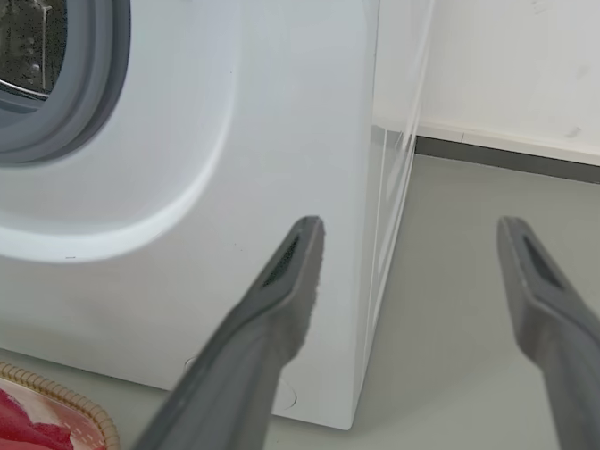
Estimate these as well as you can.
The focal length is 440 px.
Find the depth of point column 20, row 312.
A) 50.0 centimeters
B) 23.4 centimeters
A
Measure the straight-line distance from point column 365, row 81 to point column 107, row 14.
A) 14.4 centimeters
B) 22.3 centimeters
A
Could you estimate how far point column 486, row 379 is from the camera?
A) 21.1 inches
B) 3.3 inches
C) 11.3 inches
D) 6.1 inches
A
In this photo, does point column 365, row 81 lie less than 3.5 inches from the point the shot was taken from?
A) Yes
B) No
B
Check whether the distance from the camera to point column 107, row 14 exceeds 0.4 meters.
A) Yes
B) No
B
